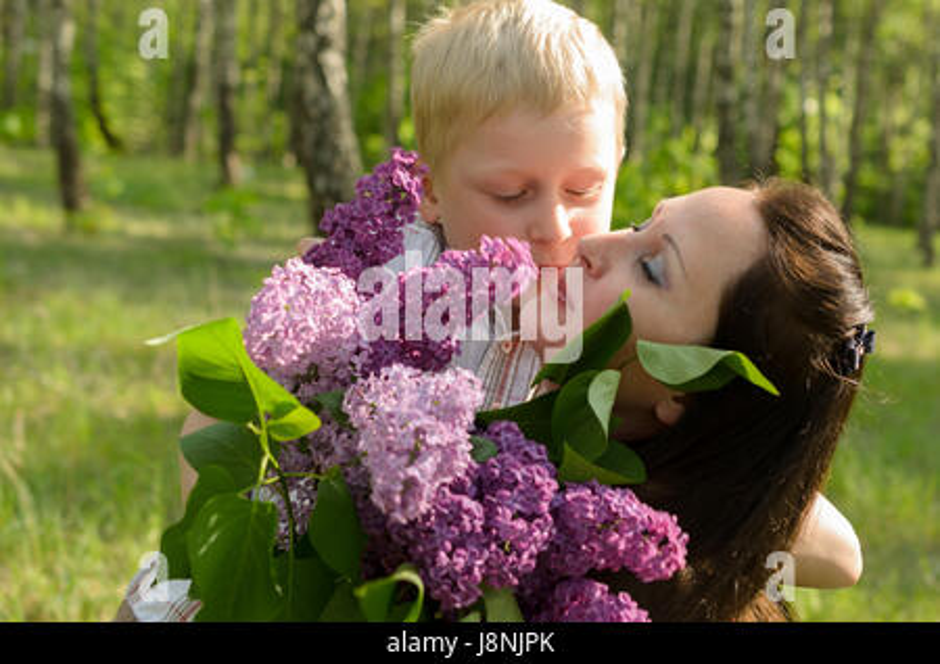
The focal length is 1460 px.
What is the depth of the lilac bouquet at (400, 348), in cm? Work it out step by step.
Edge pixels: (177, 338), (627, 338)
Real size ≈ 22.9 cm
Apparent size = 627 - 177 = 450 px
Distance = focal length × real size / apparent size = 1460 × 22.9 / 450 = 74.3 cm
